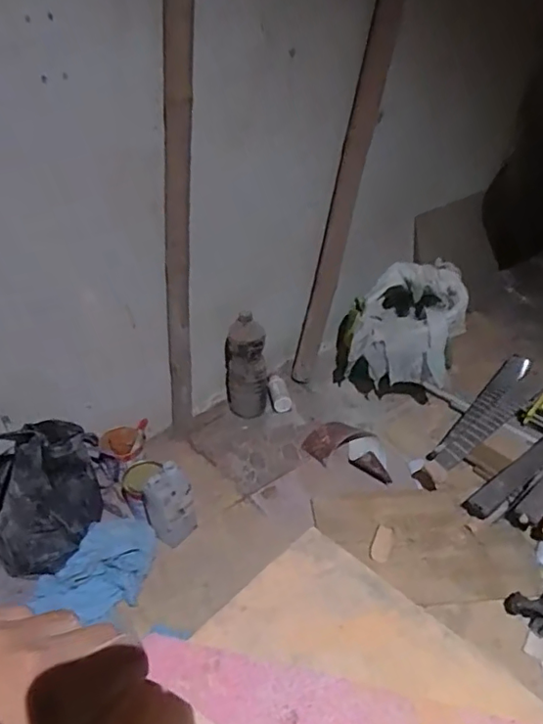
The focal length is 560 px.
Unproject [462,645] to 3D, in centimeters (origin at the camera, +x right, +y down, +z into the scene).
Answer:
(24.5, 36.4, 65.1)

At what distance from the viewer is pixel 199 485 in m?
1.40

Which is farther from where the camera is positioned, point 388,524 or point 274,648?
point 388,524

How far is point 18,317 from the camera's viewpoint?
1.22 meters

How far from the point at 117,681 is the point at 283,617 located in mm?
488

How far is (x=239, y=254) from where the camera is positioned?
164.5cm

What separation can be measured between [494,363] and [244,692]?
1.66 metres

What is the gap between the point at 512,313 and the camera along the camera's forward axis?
2.06 meters

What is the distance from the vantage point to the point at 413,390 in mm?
1666

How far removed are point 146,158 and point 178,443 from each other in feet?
2.26

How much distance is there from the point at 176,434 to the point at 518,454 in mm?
927

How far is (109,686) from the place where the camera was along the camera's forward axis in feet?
0.82

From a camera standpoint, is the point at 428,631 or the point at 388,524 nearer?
the point at 428,631

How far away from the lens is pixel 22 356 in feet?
4.00

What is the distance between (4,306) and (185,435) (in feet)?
1.91

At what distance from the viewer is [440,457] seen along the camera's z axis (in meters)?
1.37

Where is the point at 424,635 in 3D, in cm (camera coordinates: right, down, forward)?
(19.7, 35.4, 65.9)

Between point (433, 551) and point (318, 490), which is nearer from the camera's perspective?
point (433, 551)

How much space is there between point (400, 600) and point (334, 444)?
0.76 m

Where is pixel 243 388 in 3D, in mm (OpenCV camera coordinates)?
(-77, 90, 1550)

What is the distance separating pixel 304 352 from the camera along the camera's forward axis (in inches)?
68.51

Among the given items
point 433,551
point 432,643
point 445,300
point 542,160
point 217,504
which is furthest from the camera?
point 542,160

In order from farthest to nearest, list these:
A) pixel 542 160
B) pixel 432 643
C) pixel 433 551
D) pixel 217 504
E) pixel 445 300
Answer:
pixel 542 160, pixel 445 300, pixel 217 504, pixel 433 551, pixel 432 643
